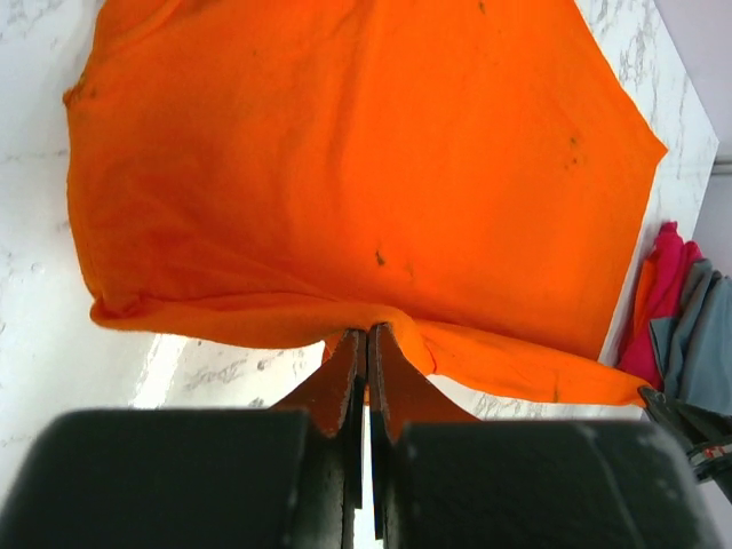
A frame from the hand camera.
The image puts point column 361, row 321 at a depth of 14.5 centimetres.
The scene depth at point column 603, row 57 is 49.1 centimetres.
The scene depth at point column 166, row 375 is 25.6 centimetres.
